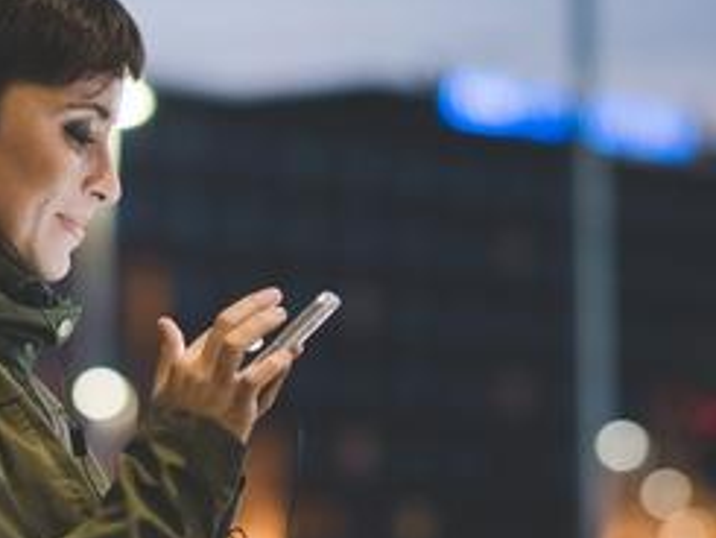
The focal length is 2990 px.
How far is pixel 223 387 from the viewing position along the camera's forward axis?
2.42 m

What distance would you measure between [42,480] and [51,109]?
0.34 m

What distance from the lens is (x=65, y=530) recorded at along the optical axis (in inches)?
95.8

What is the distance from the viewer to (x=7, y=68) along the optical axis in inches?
101

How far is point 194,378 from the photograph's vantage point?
242 cm

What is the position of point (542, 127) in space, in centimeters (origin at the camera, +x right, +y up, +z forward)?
(299, 230, 4898)

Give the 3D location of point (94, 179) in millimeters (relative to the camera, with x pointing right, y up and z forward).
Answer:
(-230, 78, 2610)

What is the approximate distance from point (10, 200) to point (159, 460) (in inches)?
12.0

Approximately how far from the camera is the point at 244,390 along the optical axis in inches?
95.3

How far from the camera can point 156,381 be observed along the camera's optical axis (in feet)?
8.19

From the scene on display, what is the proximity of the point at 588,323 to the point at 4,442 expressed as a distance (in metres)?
29.2

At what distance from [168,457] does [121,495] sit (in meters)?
0.05

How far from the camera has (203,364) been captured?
7.96 ft

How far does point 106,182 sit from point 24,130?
0.32ft

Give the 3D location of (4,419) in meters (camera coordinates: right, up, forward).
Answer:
(-0.29, -0.12, 2.45)

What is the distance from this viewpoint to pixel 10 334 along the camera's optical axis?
251 cm

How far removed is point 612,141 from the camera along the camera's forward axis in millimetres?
66072
